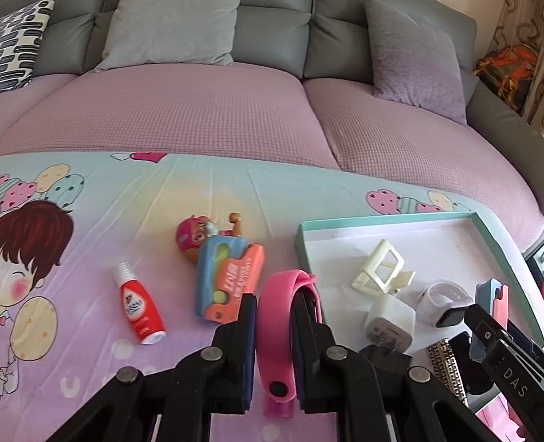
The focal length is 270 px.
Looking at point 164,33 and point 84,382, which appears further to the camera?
point 164,33

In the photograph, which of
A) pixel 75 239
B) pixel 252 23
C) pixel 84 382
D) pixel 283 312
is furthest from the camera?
pixel 252 23

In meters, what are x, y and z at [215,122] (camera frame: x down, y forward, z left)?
(-0.169, 0.440, 0.095)

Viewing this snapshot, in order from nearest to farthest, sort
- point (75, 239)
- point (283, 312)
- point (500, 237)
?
1. point (283, 312)
2. point (75, 239)
3. point (500, 237)

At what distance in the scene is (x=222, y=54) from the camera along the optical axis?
0.657m

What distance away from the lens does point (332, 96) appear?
0.689m

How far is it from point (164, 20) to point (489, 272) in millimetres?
912

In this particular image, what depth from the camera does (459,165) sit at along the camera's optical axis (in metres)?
0.510

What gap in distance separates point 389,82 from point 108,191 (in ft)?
2.526

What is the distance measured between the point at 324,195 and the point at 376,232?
83mm

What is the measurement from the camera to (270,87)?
0.607 m

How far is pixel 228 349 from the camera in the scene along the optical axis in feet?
0.264

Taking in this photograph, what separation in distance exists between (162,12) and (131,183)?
61.4cm

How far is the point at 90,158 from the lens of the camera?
1.066ft

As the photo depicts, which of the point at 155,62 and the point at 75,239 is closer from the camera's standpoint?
the point at 75,239

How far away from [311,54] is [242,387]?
3.156 ft

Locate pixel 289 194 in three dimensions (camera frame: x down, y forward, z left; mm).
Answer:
(-32, 331, -21)

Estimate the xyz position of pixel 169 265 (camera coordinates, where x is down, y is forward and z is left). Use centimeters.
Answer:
(4.1, 24.0, 9.6)

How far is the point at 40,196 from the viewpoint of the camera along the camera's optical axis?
25.7 cm

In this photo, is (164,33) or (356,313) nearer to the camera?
(356,313)

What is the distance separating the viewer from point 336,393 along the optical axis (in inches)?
2.50

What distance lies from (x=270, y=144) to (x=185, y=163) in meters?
0.150

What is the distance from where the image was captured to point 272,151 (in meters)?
0.428
